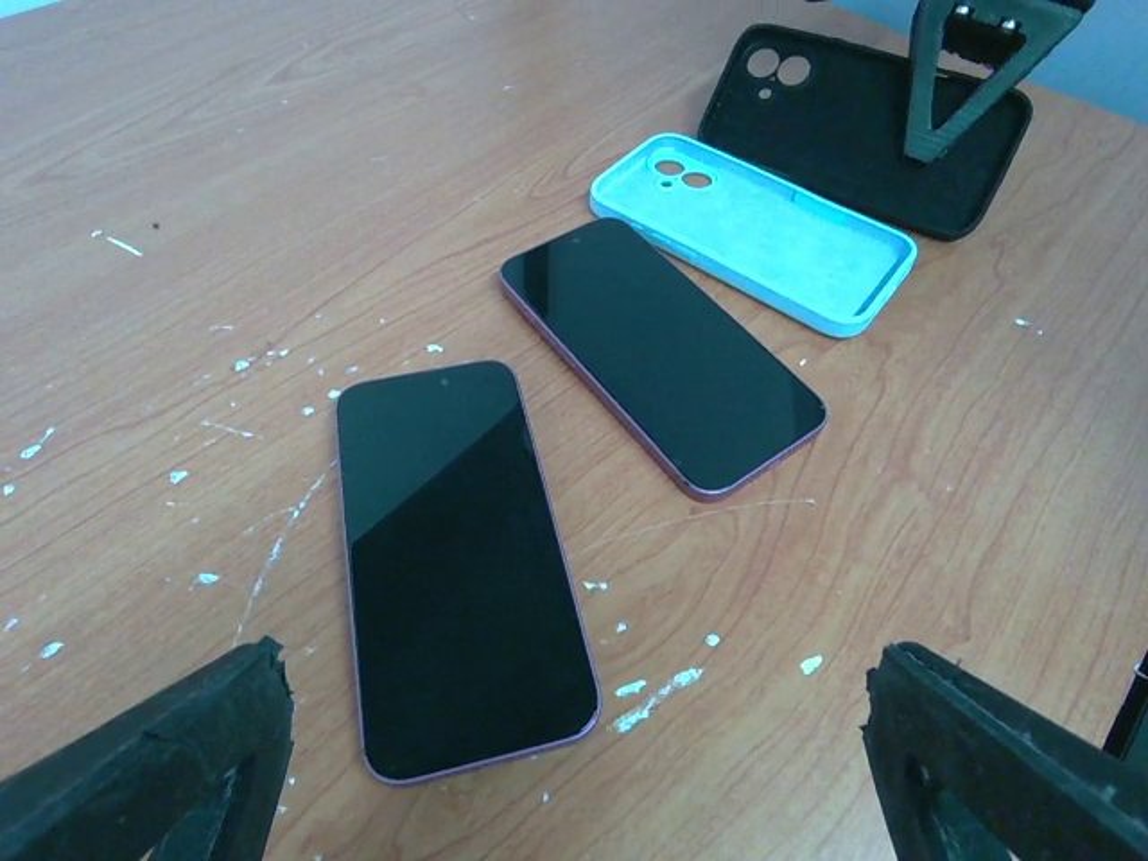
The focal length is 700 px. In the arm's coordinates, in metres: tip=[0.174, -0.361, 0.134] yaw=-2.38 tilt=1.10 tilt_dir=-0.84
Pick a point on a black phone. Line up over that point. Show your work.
Black phone: at (472, 653)
Going straight down, the gripper lands at: (550, 835)
Offset right in the image ≈ -0.026 m
Offset up in the image ≈ 0.048 m
Image right, in the arm's axes = (cos(yaw), sin(yaw)) = (cos(-2.38), sin(-2.38)) = (-0.724, -0.690)
Image up, in the arm's axes = (-sin(yaw), cos(yaw)) = (0.690, -0.724)
Move = offset right * image right + offset up * image up = -0.026 * (-0.724, -0.690) + 0.048 * (0.690, -0.724) = (0.052, -0.017) m
Target = tip + move = (0.174, -0.361) + (0.052, -0.017) = (0.226, -0.378) m
Length of the move = sqrt(0.052^2 + (-0.017)^2) = 0.055 m
Lined up already (within 0.02 m)? 0.055 >= 0.02, so no
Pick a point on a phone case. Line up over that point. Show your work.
Phone case: at (811, 259)
Going straight down, the gripper lands at: (550, 835)
Offset right in the image ≈ 0.118 m
Offset up in the image ≈ 0.241 m
Image right, in the arm's axes = (cos(yaw), sin(yaw)) = (cos(-2.38), sin(-2.38)) = (-0.724, -0.690)
Image up, in the arm's axes = (-sin(yaw), cos(yaw)) = (0.690, -0.724)
Move = offset right * image right + offset up * image up = 0.118 * (-0.724, -0.690) + 0.241 * (0.690, -0.724) = (0.081, -0.256) m
Target = tip + move = (0.174, -0.361) + (0.081, -0.256) = (0.255, -0.617) m
Length of the move = sqrt(0.081^2 + (-0.256)^2) = 0.269 m
Lined up already (within 0.02 m)? 0.269 >= 0.02, so no
